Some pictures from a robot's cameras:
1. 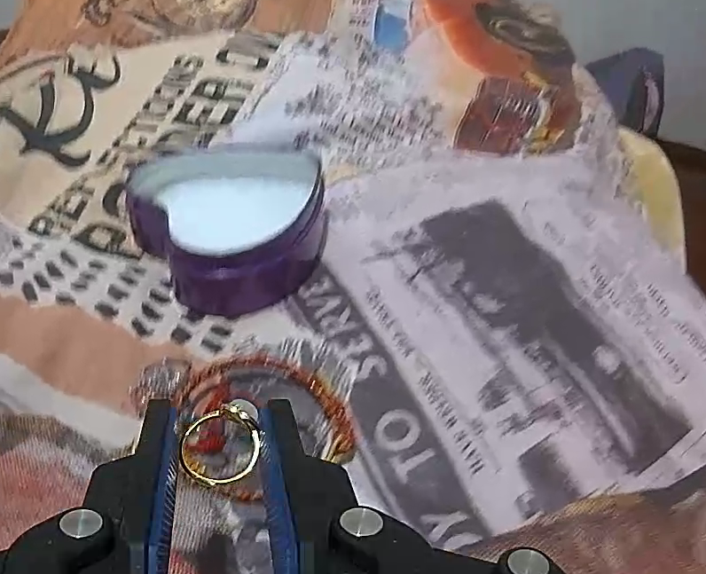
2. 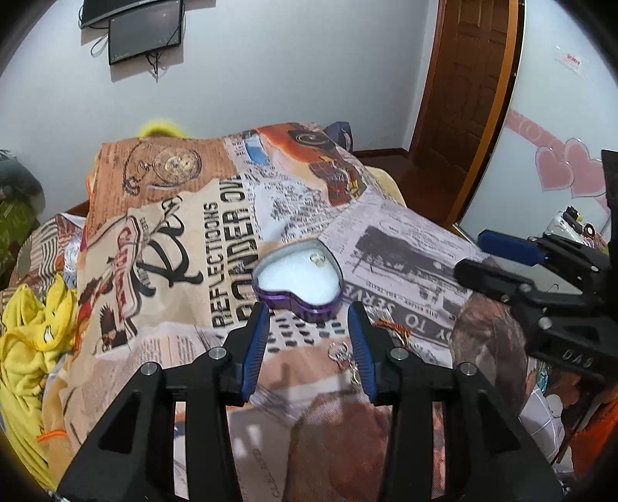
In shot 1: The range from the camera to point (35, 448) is 16.1 centimetres.
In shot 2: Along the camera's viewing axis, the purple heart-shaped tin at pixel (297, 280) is 25.9 centimetres out.
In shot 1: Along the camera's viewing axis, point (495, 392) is 20.5 centimetres out.
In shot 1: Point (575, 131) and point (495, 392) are 32.4 centimetres apart.
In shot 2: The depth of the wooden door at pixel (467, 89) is 120.0 centimetres.
